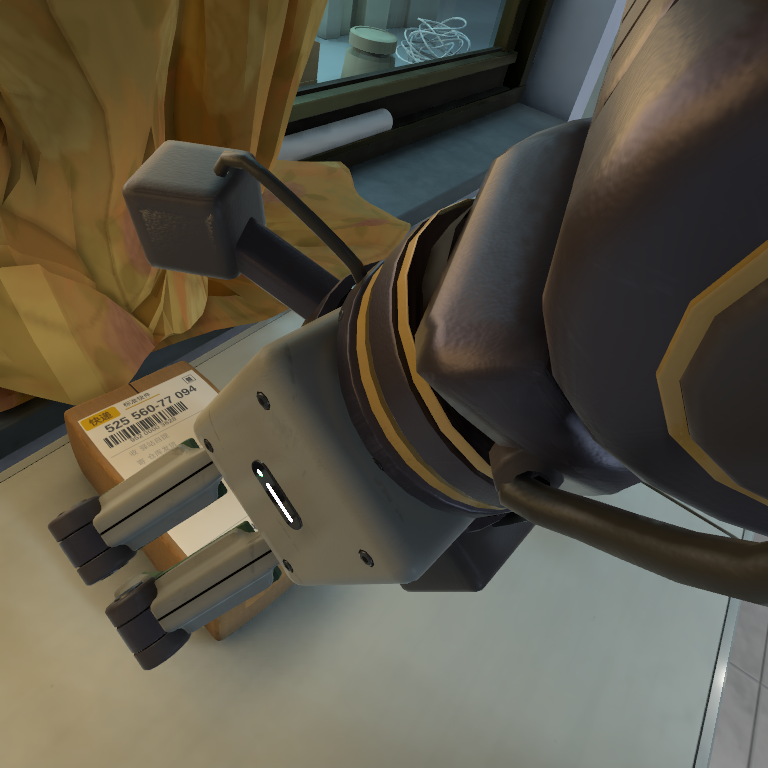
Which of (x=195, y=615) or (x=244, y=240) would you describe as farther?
(x=195, y=615)

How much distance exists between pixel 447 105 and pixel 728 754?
4.583 ft

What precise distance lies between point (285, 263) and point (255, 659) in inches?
9.40

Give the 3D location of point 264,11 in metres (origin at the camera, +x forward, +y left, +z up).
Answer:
(0.381, 0.084, 0.261)

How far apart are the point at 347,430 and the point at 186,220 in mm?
59

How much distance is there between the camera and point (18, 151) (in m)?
0.32

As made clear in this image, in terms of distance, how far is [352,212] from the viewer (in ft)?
1.93

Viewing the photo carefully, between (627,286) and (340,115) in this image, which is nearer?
(627,286)

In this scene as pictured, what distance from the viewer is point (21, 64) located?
277 millimetres

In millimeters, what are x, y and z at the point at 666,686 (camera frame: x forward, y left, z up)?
(316, -164, -176)

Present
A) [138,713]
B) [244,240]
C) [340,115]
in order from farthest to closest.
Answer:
1. [340,115]
2. [138,713]
3. [244,240]

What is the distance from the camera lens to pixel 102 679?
0.877ft

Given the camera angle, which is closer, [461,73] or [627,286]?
[627,286]

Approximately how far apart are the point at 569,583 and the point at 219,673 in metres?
0.22

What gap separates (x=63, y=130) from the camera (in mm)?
311

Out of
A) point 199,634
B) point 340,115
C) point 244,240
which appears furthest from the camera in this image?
point 340,115

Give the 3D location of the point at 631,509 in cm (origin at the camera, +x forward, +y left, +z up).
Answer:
(40.5, -18.4, -9.3)

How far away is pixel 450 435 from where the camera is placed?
9.0cm

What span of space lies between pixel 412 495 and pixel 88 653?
0.829ft

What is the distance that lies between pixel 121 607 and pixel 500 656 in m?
0.23

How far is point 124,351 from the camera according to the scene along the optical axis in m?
0.38

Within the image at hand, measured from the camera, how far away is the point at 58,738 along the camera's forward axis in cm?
24.8

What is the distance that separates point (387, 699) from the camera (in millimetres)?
284
